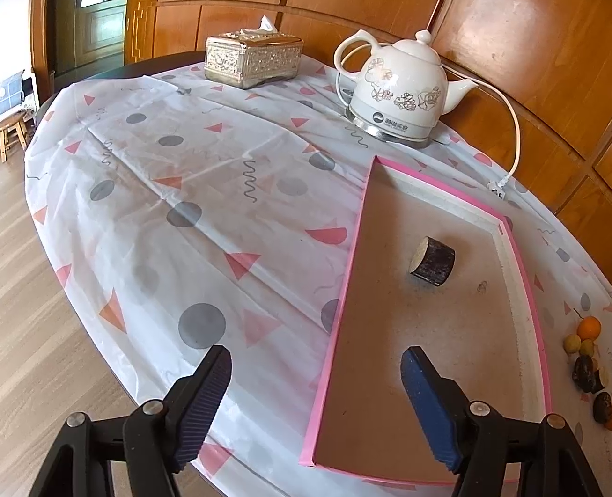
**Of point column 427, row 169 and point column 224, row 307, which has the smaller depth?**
Point column 224, row 307

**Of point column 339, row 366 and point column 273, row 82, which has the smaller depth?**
Point column 339, row 366

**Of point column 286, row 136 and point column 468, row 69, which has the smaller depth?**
Point column 286, row 136

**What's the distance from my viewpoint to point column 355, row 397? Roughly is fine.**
Roughly 15 centimetres

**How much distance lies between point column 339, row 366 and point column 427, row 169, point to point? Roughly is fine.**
Roughly 30 centimetres

